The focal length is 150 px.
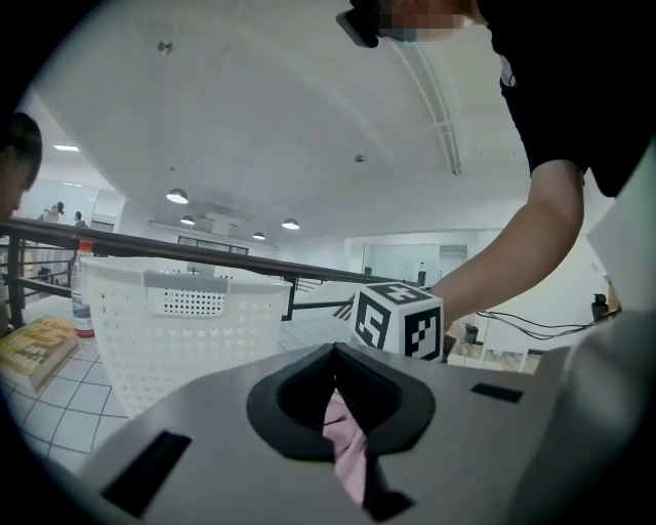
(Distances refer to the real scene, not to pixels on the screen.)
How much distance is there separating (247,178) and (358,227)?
11.674ft

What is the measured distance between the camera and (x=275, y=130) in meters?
2.393

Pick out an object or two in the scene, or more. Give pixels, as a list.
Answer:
- basket [185, 328]
- bottle [82, 292]

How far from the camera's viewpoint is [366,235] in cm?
408.2

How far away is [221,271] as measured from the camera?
403 millimetres

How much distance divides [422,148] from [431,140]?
0.234 m

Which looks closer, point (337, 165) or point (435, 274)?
point (337, 165)

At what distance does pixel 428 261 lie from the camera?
14.899 feet

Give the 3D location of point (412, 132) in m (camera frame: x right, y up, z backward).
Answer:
(1.471, 2.365, -2.054)

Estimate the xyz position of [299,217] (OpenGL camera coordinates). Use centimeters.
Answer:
(-118.3, 190.2, -594.8)

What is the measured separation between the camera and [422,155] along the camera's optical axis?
2498 millimetres

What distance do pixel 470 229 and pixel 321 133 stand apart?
11.331ft

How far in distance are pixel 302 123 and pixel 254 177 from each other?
2358mm

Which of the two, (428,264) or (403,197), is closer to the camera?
(403,197)

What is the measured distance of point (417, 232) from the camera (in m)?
3.158

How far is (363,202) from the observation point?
4069 millimetres

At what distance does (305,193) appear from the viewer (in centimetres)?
463.3

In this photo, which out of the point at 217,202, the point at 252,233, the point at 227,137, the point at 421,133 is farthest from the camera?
the point at 252,233
